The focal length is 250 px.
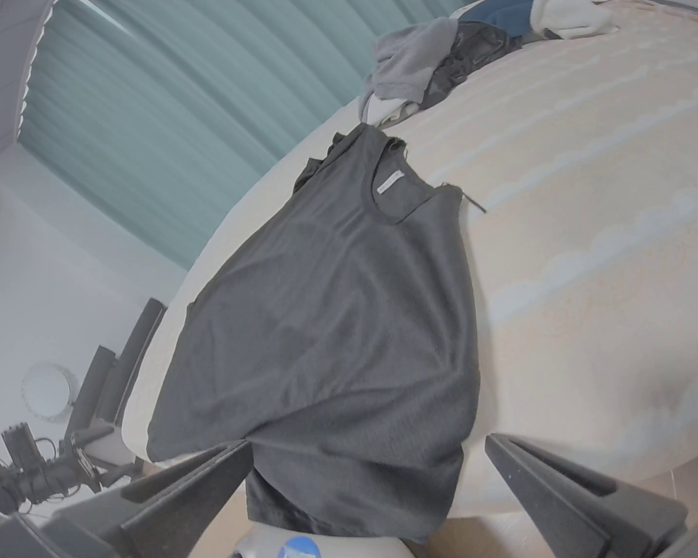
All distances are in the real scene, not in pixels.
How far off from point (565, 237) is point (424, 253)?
0.080 meters

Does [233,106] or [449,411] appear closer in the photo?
[449,411]

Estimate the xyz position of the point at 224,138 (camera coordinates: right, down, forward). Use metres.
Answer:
(-0.860, -0.992, 1.574)

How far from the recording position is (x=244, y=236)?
2.016ft

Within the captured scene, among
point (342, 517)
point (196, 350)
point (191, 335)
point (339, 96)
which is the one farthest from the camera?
point (339, 96)

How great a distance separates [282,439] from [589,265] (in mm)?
184

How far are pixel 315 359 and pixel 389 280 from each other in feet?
0.228

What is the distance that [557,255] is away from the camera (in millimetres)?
100

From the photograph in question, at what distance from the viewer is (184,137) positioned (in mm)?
1546

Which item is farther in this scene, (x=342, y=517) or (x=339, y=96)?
(x=339, y=96)

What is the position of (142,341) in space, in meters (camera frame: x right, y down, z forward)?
(-1.894, 0.497, 1.886)

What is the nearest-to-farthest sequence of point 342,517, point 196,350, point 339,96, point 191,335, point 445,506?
point 445,506 < point 342,517 < point 196,350 < point 191,335 < point 339,96

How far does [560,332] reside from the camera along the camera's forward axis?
8.1 cm

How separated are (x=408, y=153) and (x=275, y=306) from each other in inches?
9.03

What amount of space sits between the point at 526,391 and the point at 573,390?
0.059 feet

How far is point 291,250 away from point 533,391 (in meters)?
0.289

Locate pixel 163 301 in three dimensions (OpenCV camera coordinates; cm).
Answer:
(-185.6, 17.1, 221.1)

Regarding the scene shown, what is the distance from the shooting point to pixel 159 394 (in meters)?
0.423

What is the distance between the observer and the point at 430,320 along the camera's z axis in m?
0.119

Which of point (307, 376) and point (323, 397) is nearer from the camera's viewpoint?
point (323, 397)

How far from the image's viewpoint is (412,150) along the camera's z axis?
28.2 centimetres

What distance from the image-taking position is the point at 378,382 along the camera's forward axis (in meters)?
0.115

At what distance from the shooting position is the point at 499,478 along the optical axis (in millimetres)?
69
